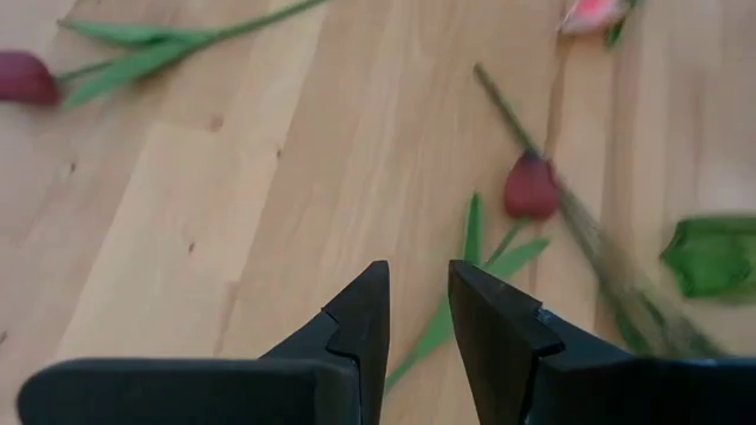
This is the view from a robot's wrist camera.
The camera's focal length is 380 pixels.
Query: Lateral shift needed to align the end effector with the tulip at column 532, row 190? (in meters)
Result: For the tulip at column 532, row 190: 0.087 m to the right.
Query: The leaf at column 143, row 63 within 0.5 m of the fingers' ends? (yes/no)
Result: yes
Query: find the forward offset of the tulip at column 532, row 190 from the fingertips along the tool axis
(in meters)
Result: About 0.143 m along the axis.
